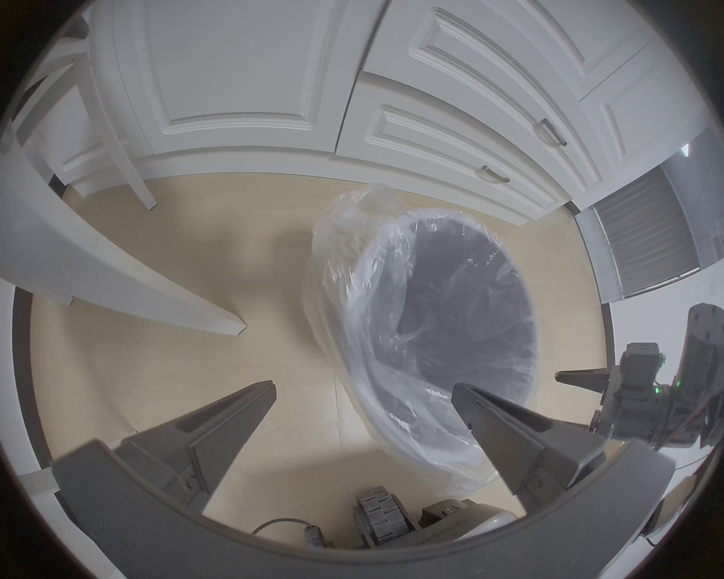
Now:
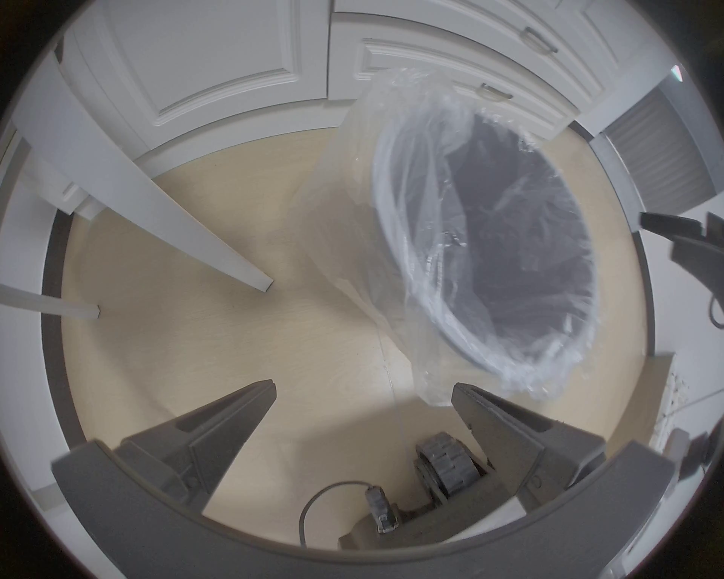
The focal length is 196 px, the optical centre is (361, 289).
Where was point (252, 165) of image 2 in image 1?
[249, 200]
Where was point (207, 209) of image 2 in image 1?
[196, 234]
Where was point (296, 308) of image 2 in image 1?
[264, 357]
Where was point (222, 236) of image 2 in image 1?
[205, 268]
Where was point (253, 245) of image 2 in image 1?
[234, 286]
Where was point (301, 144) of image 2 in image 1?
[300, 190]
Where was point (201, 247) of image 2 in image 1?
[187, 319]
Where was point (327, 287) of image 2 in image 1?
[296, 342]
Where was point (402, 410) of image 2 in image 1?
[348, 462]
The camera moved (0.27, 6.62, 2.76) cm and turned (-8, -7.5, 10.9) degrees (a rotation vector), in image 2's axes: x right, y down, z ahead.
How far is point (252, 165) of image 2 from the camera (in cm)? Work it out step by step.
Same point in image 1: (249, 200)
Lens distortion: too large to triangulate
Depth ≈ 34.2 cm
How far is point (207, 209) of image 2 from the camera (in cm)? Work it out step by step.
Same point in image 1: (196, 234)
Lens distortion: too large to triangulate
Depth ≈ 31.6 cm
